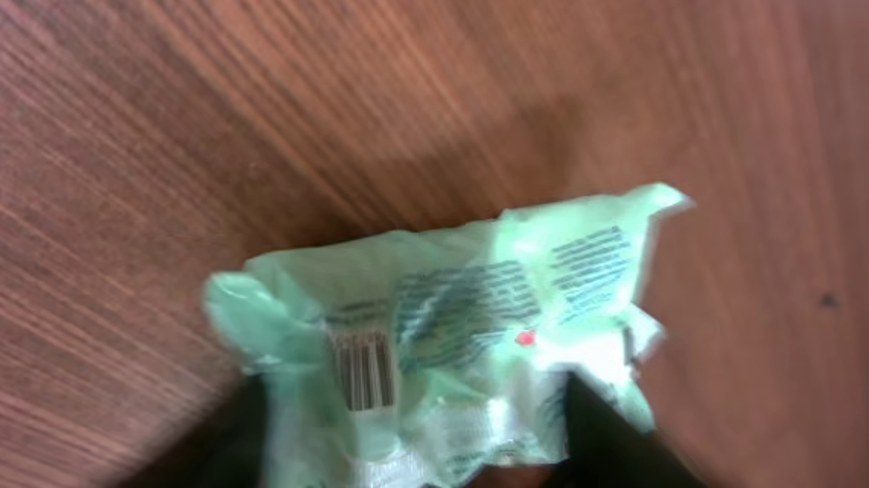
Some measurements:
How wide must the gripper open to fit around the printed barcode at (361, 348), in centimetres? 1.0 cm
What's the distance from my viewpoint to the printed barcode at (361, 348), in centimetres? 10.0 cm
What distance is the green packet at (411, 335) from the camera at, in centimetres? 10.3 cm
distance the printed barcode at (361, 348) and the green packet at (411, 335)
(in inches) 0.4 in
